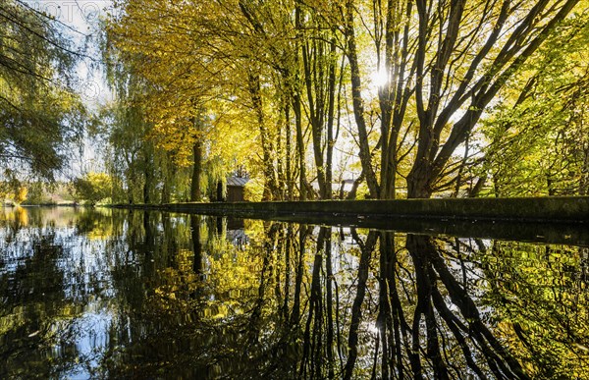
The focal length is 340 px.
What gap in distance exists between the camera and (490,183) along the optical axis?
9.95 metres

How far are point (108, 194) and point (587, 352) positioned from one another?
5750cm

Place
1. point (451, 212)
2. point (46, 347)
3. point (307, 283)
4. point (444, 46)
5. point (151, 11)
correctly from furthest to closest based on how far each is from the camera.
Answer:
point (151, 11) > point (444, 46) > point (451, 212) > point (307, 283) > point (46, 347)

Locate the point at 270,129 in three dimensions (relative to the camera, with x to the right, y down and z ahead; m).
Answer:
(-0.94, -2.38, 13.33)

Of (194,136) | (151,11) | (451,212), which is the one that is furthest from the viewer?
(194,136)

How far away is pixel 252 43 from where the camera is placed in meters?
9.31

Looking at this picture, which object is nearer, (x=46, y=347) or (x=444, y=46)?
(x=46, y=347)

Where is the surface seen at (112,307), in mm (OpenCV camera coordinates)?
(-897, 580, 1678)

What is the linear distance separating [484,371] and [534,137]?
6769 mm

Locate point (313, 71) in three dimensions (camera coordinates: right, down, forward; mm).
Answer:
(652, -4047, 11602)

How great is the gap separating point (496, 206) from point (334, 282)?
4.45 m

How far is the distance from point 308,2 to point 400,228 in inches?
247

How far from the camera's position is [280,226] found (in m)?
6.36

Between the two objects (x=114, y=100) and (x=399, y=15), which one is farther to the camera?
(x=114, y=100)

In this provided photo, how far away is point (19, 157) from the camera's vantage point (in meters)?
8.26

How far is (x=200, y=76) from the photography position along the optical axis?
37.4 feet

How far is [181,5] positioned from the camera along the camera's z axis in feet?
31.3

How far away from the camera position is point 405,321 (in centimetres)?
142

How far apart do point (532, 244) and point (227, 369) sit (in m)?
3.43

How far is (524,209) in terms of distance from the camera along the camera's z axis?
5062 millimetres

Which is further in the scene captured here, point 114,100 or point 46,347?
point 114,100

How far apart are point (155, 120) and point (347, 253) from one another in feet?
37.5

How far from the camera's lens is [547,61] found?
20.7 ft
